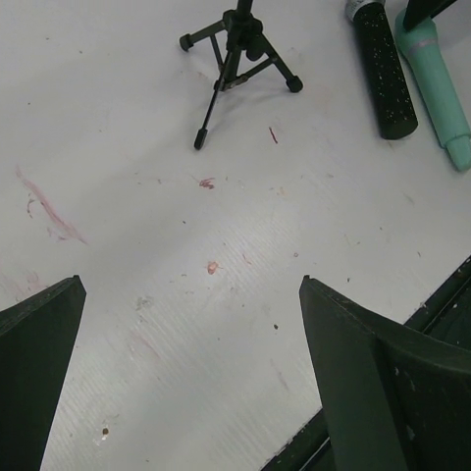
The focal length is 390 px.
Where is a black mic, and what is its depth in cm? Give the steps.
Pixel: (387, 85)
Edges: (364, 72), (399, 62)
Apparent size = sqrt((399 - 364)^2 + (72 - 62)^2) = 36 px
Actual size: about 4.4 cm
Depth = focal length * actual size / apparent size = 390 * 4.4 / 36 = 47.7 cm
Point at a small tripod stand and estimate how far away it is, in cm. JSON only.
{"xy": [245, 36], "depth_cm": 37.0}
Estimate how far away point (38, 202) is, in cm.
37.7
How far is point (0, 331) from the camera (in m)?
0.092
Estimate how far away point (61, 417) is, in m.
0.309
